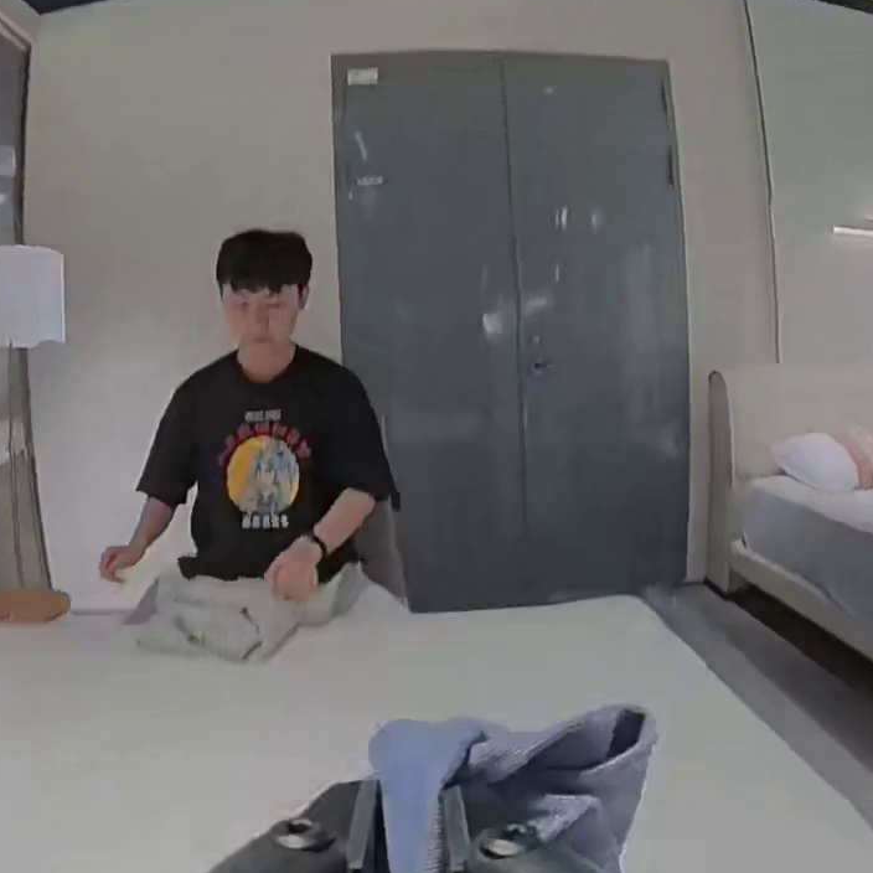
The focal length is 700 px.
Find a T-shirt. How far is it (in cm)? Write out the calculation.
Location: (274, 453)
Endpoints: (172, 503), (367, 399)
Size in pixels = √((367 - 172)² + (503 - 399)²) = 221 px
Actual size ≈ 50.2 cm
Depth = focal length × actual size / size in pixels = 700 × 50.2 / 221 = 159.0 cm
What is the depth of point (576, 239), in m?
2.741
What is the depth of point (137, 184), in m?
2.610
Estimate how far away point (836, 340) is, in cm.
282.4
